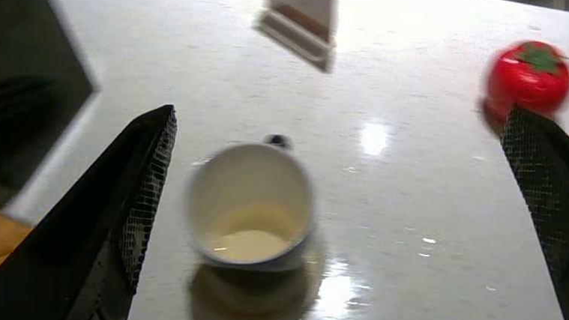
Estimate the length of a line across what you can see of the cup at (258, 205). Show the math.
Physical size ≈ 8.8 cm
Opposite edges: (187, 214), (312, 199)
Size in the image = √((312 − 187)² + (214 − 199)²) = 126 px
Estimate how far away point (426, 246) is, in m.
0.398
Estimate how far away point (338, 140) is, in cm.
46.2
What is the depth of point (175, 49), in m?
0.540
